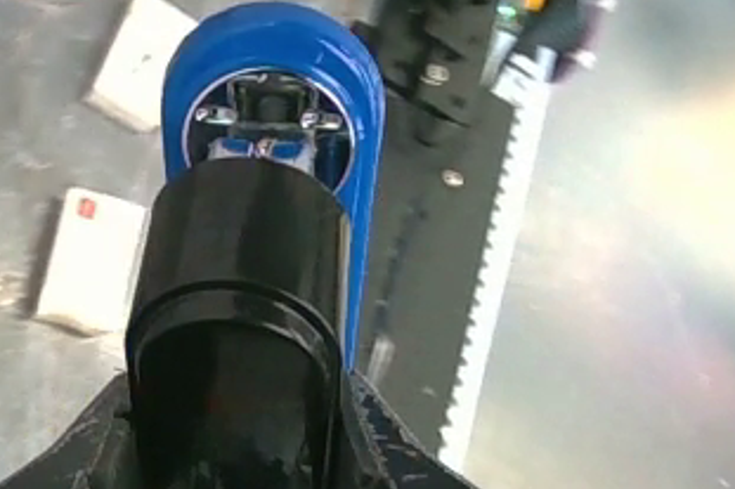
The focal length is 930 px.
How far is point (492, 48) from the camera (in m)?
0.51
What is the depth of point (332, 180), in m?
0.16
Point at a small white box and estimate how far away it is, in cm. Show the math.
Location: (128, 83)
Opposite edges: (118, 122), (170, 5)
Size in the image = √((170 - 118)² + (122 - 5)²) = 128 px
Real size ≈ 5.7 cm
Depth = focal length × real size / size in the image = 930 × 5.7 / 128 = 41.4 cm
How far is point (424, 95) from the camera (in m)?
0.47
